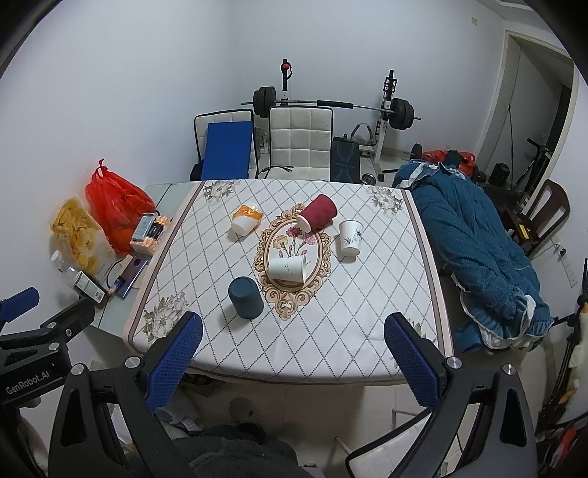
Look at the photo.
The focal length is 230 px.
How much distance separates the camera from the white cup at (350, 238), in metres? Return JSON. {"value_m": 0.601}
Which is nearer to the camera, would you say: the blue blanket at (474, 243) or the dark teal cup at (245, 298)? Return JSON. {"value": "dark teal cup"}
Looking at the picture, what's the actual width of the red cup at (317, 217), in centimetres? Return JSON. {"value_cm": 8.1}
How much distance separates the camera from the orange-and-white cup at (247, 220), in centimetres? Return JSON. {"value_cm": 64.7}
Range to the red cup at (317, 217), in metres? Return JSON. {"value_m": 0.651}
